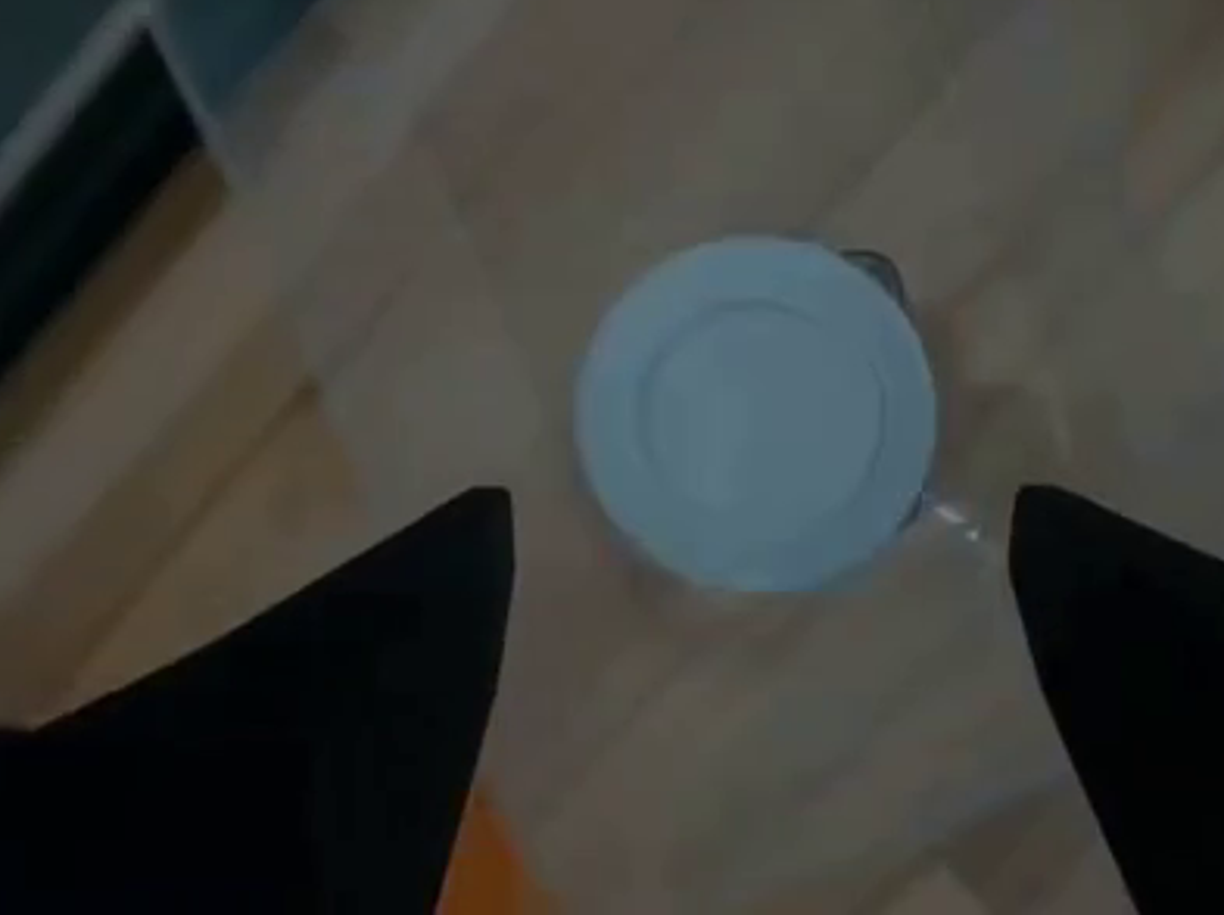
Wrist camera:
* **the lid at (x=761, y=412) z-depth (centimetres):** 12.3
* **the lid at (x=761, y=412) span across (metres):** 0.045
